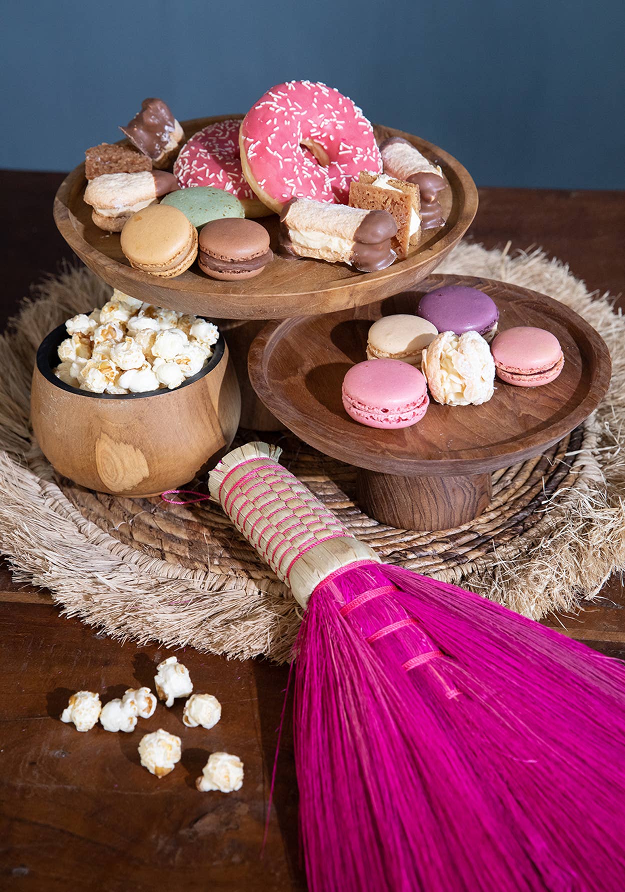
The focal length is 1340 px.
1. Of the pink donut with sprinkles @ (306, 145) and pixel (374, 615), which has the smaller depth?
pixel (374, 615)
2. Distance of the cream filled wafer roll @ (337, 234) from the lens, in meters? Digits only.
0.804
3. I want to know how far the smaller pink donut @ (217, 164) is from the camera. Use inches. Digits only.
34.7
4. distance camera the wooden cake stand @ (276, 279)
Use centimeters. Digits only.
81.0
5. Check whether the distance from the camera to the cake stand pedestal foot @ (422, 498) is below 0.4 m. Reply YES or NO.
NO
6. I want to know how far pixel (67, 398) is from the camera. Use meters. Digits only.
0.816
